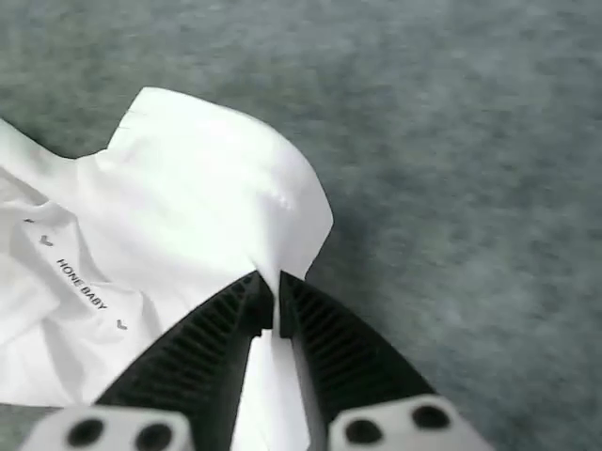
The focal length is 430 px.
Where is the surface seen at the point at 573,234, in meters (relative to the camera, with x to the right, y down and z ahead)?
(0.111, 0.006, 0.172)

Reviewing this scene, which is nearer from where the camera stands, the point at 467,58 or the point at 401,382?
the point at 401,382

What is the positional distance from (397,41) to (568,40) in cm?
6.3

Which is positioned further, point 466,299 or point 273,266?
point 466,299

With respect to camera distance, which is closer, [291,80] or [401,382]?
[401,382]

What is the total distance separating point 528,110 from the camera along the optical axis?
0.542ft

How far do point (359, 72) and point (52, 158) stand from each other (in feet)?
0.461

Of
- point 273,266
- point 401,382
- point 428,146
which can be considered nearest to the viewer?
point 401,382

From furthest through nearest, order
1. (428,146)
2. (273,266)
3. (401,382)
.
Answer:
(428,146), (273,266), (401,382)

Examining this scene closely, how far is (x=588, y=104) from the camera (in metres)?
0.162

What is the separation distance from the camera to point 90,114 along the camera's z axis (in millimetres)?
187

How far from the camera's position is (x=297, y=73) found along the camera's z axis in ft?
0.567

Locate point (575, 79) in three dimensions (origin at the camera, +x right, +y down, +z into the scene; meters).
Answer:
(0.105, -0.053, 0.161)

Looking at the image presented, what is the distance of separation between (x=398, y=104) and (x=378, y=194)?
0.037 metres

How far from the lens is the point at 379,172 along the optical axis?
0.177 meters

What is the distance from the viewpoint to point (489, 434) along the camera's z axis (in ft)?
0.633

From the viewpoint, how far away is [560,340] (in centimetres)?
18.0

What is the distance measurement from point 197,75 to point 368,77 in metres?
0.070

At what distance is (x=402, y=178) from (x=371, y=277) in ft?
0.146

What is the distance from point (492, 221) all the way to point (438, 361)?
6.6 cm

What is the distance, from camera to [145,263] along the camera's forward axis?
0.551 feet

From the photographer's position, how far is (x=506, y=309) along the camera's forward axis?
0.181m

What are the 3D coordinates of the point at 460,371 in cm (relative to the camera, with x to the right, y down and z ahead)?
(7.3, 6.7, 18.9)
